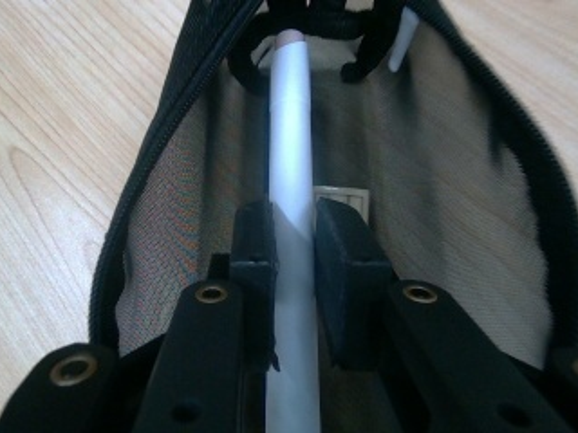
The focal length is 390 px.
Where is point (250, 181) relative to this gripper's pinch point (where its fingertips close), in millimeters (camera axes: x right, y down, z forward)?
(-15, -21, 47)

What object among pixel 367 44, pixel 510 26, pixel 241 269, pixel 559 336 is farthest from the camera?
pixel 510 26

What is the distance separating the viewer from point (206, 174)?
16.0cm

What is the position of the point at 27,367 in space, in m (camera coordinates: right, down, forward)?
(-0.099, 0.057, 0.140)

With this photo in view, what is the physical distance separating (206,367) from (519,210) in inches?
5.72

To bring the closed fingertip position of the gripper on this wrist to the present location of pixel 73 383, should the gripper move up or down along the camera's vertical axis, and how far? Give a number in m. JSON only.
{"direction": "down", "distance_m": 0.018}

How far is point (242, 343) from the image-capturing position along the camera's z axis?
0.063 meters

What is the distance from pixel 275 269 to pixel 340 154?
9.5cm

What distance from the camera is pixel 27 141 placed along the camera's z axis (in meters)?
0.164

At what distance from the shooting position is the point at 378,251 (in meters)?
0.079

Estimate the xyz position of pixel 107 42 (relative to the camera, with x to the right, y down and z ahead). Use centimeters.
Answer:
(-8.6, -8.3, 17.8)

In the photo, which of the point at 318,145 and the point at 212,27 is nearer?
the point at 212,27

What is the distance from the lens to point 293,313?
8.9 cm

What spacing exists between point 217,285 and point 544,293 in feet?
0.408

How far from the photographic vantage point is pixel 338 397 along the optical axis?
0.129 meters

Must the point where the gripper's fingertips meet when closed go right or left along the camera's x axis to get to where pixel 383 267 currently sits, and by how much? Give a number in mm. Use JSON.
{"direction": "right", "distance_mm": 19}

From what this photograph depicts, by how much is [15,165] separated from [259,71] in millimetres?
114

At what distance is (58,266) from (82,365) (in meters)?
0.110

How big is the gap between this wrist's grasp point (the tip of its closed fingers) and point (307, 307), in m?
0.027

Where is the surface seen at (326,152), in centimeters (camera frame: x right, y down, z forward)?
(1.5, -2.6, 16.3)

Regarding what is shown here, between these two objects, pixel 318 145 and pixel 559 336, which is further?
pixel 318 145

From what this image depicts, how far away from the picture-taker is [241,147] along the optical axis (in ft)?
0.537

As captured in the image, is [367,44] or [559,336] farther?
[367,44]

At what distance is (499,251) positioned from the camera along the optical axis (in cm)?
15.4

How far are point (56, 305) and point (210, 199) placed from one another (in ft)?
0.240

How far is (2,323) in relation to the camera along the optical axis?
0.471 feet

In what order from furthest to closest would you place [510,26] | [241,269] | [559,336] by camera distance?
[510,26] → [559,336] → [241,269]
